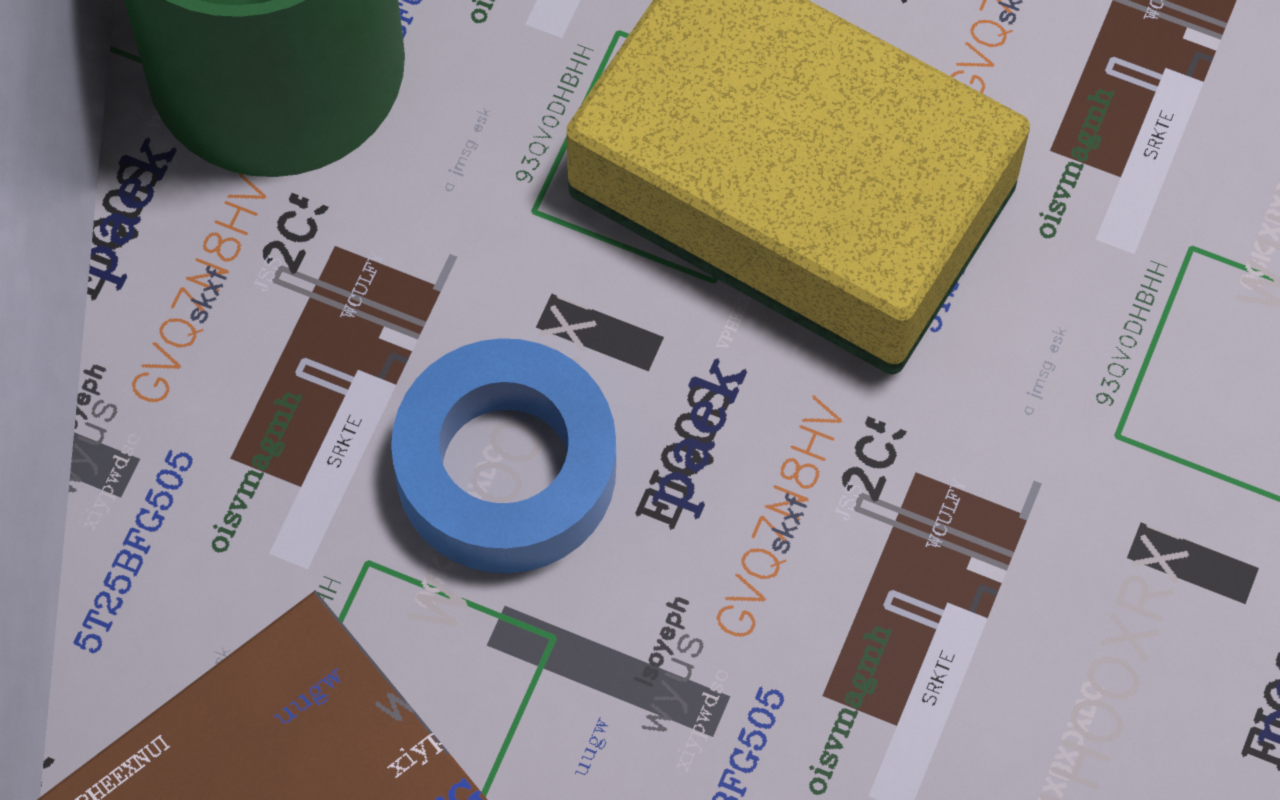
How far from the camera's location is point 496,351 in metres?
0.89

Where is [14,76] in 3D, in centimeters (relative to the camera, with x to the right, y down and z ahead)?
(-14.1, -7.3, 80.7)

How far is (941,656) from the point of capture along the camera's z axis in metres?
0.88

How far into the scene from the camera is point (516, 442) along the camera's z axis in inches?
35.45

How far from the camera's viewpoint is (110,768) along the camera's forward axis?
2.185ft

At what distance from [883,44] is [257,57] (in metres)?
0.16

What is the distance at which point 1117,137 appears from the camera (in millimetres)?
932

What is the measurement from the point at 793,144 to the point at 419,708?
0.550 feet

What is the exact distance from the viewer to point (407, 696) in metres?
0.88

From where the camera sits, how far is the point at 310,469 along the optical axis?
2.945 feet

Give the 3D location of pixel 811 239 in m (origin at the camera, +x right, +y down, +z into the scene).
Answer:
(0.042, -0.040, 0.879)

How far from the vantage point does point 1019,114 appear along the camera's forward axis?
2.931ft

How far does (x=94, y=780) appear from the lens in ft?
2.18

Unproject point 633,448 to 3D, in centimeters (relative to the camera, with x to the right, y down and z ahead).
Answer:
(-0.2, 1.2, 90.0)

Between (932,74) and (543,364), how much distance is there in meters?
0.12

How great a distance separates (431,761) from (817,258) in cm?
24.8

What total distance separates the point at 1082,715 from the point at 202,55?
26.8 cm

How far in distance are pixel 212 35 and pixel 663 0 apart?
4.70 inches
